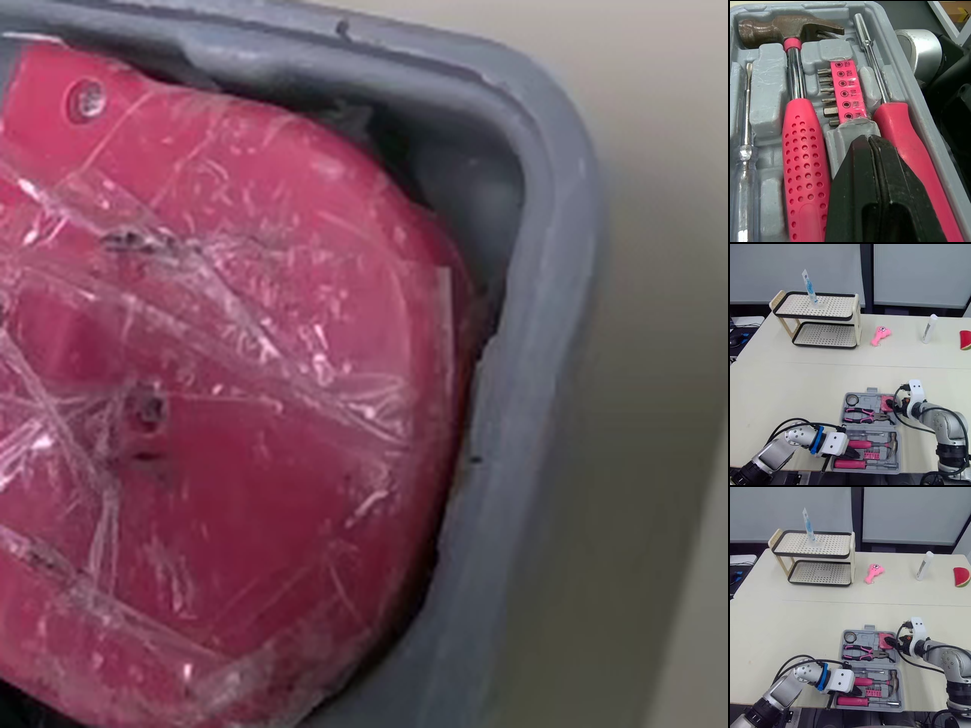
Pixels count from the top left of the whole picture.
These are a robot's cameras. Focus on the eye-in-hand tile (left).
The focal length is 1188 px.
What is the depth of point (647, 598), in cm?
10.7
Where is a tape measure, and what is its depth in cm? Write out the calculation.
Pixel: (192, 383)
Endpoints: (91, 727), (278, 105)
Span in pixels = √((278 − 91)² + (727 − 105)²) = 650 px
Real span ≈ 5.9 cm
Distance from the camera = focal length × real span / span in pixels = 1188 × 5.9 / 650 = 10.8 cm
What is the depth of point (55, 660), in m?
0.108
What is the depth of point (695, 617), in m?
0.105
